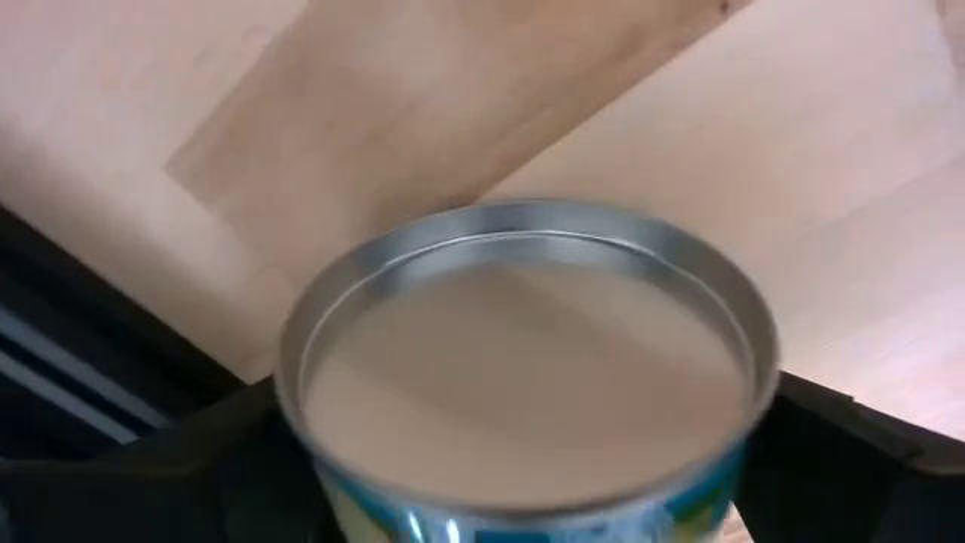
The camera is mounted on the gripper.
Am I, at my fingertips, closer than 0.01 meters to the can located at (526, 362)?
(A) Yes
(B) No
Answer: (B)
